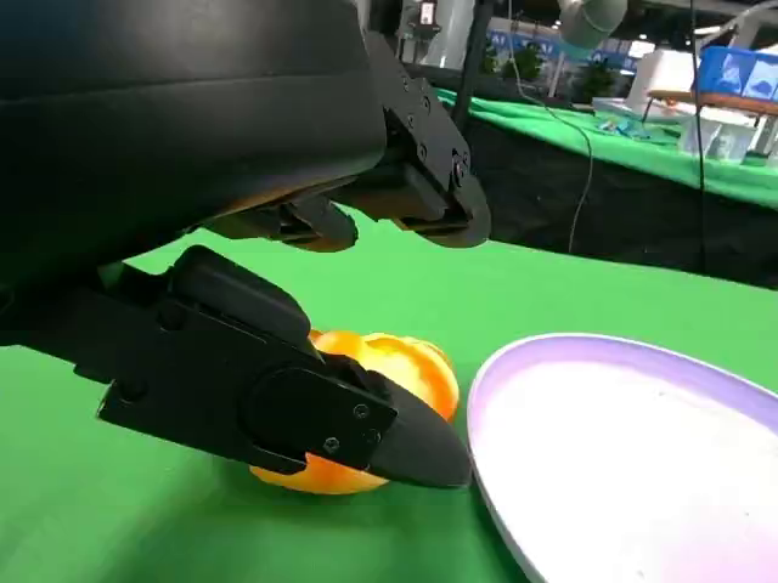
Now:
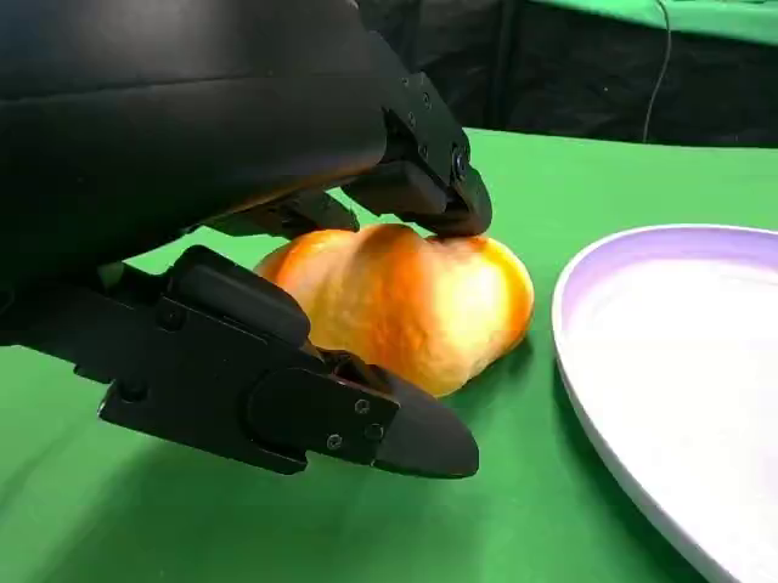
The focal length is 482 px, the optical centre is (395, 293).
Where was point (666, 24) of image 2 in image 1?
[589, 152]
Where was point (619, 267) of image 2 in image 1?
[529, 370]
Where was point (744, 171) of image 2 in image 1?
[643, 288]
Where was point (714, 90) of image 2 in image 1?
[628, 209]
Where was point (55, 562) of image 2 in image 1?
out of view
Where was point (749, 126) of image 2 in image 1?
[656, 243]
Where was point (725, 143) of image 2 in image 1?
[637, 255]
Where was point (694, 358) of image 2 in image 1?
[584, 452]
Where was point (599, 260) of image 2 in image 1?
[513, 363]
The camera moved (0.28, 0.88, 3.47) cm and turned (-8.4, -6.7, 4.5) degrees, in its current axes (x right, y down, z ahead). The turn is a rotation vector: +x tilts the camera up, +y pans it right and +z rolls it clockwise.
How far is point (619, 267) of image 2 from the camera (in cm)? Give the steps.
Same point in image 1: (529, 370)
Lens distortion: small
Without the rotation = (529, 370) rotated by (8.4, 6.7, -4.5) degrees = (593, 287)
Parallax in x = 593 - 619 = -26 px
Pixels from centre = 593 - 395 = 198 px
Depth = (focal length * move right - pixels from centre * move ahead) / parallax = (482 * 0.28 - 198 * 3.47) / (-26) = (134.96 - 687.06) / (-26) = -552.1 / (-26) = 21.2 cm
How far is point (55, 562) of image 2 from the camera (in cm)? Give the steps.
Same point in image 1: out of view, so can't triangulate
Depth by eye: about 11.9 cm
